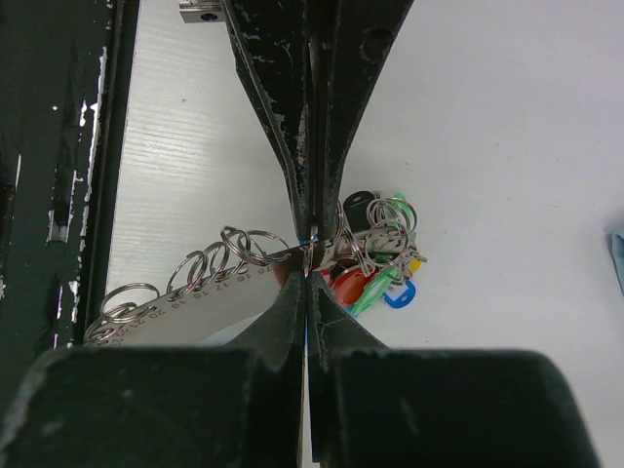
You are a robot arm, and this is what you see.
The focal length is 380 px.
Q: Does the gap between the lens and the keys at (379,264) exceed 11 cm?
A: yes
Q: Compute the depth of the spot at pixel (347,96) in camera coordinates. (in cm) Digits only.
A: 10.6
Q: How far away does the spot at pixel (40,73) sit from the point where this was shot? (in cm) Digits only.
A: 22.2
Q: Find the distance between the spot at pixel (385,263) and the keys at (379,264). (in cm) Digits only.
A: 0.4
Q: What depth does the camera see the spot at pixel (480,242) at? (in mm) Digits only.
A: 287
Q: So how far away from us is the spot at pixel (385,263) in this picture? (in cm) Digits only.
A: 20.0
